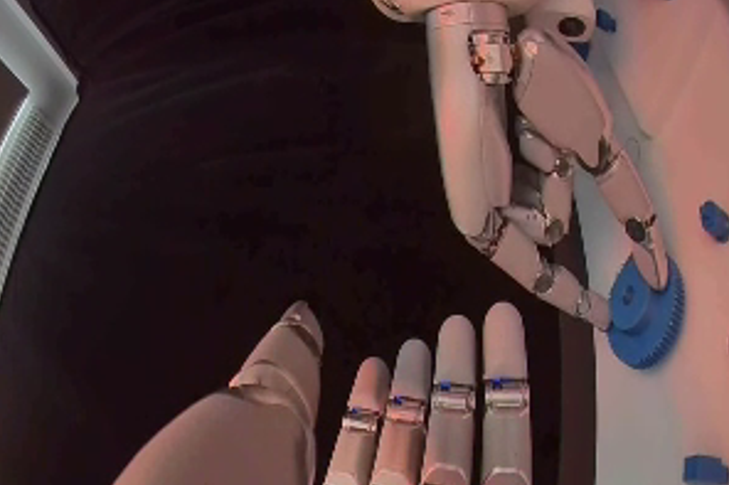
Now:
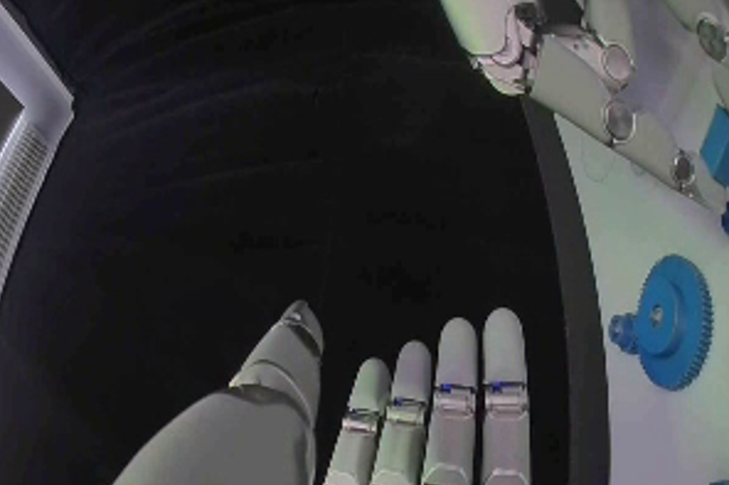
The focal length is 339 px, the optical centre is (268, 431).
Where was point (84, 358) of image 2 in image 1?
[91, 341]
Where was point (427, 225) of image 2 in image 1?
[430, 216]
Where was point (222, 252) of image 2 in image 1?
[228, 238]
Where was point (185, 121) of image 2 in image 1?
[191, 108]
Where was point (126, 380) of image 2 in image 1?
[133, 363]
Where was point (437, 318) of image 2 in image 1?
[436, 315]
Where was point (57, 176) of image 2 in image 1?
[62, 160]
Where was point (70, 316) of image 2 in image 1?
[76, 299]
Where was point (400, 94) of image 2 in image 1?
[405, 86]
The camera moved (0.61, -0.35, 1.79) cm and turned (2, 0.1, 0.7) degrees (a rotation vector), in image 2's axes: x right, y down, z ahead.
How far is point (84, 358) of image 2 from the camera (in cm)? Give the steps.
Same point in image 1: (91, 341)
Lens distortion: too large to triangulate
Estimated depth ≈ 79.9 cm
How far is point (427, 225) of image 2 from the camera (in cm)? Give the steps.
Same point in image 1: (430, 216)
Lens distortion: too large to triangulate
Estimated depth ≈ 59.4 cm
